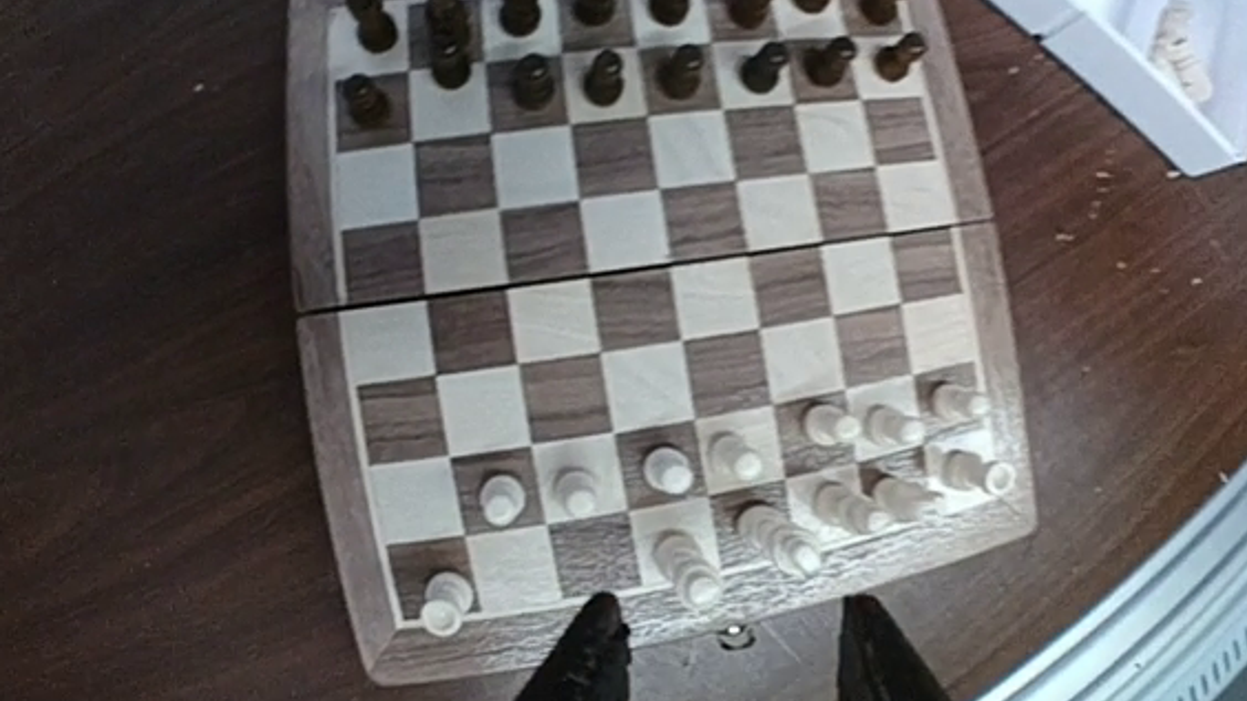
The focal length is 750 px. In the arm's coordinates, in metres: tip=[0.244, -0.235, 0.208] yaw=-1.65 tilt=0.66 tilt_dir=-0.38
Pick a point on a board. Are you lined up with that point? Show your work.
Board: pixel (567, 286)
Where the gripper would land if lowered straight down: (626, 478)
Offset right in the picture ≈ -0.024 m
Offset up in the picture ≈ 0.070 m
Picture right, in the arm's axes = (cos(yaw), sin(yaw)) = (cos(-1.65), sin(-1.65)) = (-0.079, -0.997)
Picture up, in the arm's axes = (-sin(yaw), cos(yaw)) = (0.997, -0.079)
Move = offset right × picture right + offset up × picture up = -0.024 × (-0.079, -0.997) + 0.070 × (0.997, -0.079) = (0.072, 0.018) m
Goal = tip + move = (0.244, -0.235) + (0.072, 0.018) = (0.316, -0.217) m
Distance to move = √(0.072² + 0.018²) = 0.074 m
Lined up (within 0.02 m)? 0.074 ≥ 0.02, so no
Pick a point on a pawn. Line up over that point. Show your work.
Pawn: pixel (896, 56)
Where the gripper would land if lowered straight down: (626, 478)
Offset right in the picture ≈ 0.107 m
Offset up in the picture ≈ 0.171 m
Picture right, in the arm's axes = (cos(yaw), sin(yaw)) = (cos(-1.65), sin(-1.65)) = (-0.079, -0.997)
Picture up, in the arm's axes = (-sin(yaw), cos(yaw)) = (0.997, -0.079)
Move = offset right × picture right + offset up × picture up = 0.107 × (-0.079, -0.997) + 0.171 × (0.997, -0.079) = (0.162, -0.120) m
Goal = tip + move = (0.244, -0.235) + (0.162, -0.120) = (0.406, -0.355) m
Distance to move = √(0.162² + (-0.120)²) = 0.202 m
Lined up before moving (within 0.02 m)? 0.202 ≥ 0.02, so no
